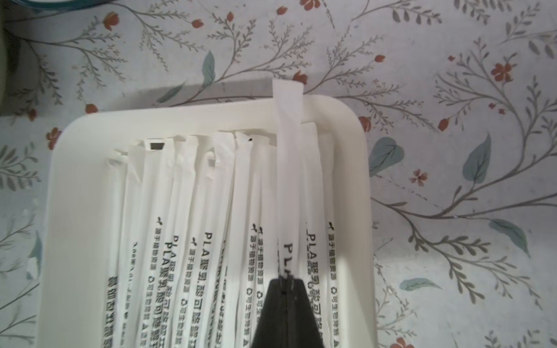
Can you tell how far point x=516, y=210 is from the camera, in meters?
That's 0.136 meters.

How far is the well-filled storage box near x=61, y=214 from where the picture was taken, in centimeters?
Its depth is about 14.4 centimeters.

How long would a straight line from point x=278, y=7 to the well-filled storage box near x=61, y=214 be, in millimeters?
I get 203 millimeters.

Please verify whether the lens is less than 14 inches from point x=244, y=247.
Yes

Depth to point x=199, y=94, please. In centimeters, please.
17.6 centimeters, roughly.

